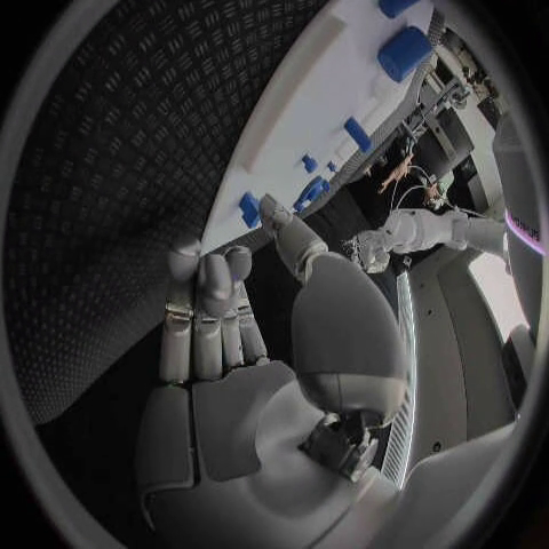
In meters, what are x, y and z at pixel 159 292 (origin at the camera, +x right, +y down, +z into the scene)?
(-0.142, 0.018, 0.169)

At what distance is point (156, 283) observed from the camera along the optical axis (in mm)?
149

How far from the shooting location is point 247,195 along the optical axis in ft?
0.488

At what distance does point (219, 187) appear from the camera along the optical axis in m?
0.124

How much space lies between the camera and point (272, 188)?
0.614 feet

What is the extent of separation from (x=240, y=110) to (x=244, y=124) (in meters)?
0.011

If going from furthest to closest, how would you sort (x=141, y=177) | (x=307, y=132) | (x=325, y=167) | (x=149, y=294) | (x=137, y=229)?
(x=325, y=167) → (x=149, y=294) → (x=307, y=132) → (x=137, y=229) → (x=141, y=177)

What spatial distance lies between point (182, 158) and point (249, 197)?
80 mm

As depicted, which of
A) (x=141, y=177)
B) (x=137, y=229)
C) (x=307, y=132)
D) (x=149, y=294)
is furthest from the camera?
(x=149, y=294)

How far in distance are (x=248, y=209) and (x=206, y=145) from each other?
0.231ft

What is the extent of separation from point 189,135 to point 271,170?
0.075m

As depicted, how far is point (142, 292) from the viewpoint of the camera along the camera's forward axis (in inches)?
5.39

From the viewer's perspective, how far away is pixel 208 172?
0.334 ft

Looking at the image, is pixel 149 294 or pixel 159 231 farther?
pixel 149 294

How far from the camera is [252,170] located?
0.347 feet

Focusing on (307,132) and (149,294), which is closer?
(307,132)

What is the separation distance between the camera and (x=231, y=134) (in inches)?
3.49

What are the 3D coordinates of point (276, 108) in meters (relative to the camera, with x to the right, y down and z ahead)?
(0.004, -0.083, 0.075)

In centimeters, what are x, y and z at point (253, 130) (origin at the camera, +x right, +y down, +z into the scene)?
(-1.1, -7.8, 8.8)

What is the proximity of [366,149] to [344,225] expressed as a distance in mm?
1974

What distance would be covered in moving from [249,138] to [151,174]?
67 mm

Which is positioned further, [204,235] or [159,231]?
[204,235]

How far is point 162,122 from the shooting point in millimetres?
50
